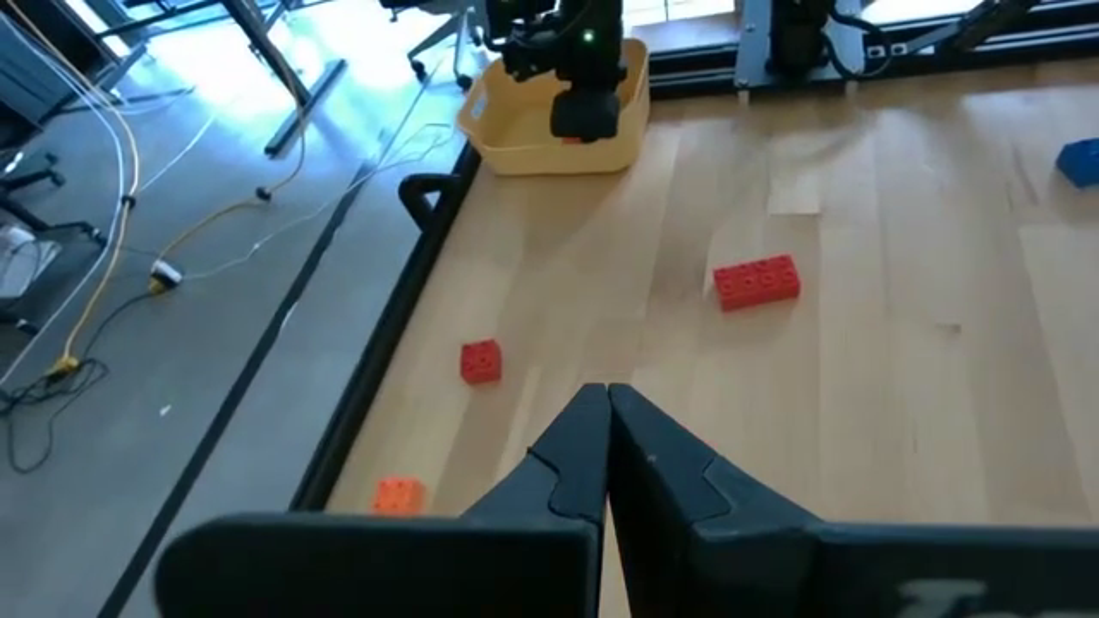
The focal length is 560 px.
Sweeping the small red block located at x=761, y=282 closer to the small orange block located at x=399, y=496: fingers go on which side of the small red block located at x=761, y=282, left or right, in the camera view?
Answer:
right
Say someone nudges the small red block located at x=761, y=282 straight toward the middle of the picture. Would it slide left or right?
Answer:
left
